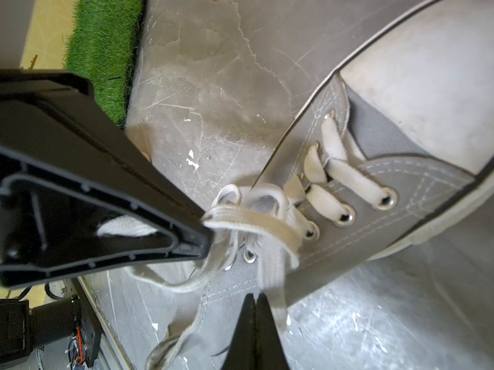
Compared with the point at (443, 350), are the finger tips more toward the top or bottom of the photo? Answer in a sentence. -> The finger tips are closer to the top edge than the point at (443, 350).
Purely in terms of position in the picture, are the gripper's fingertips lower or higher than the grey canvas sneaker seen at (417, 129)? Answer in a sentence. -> The gripper's fingertips are lower in the picture.
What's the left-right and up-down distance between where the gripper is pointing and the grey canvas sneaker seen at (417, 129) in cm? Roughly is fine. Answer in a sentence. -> The move is 6 cm right and 7 cm up.
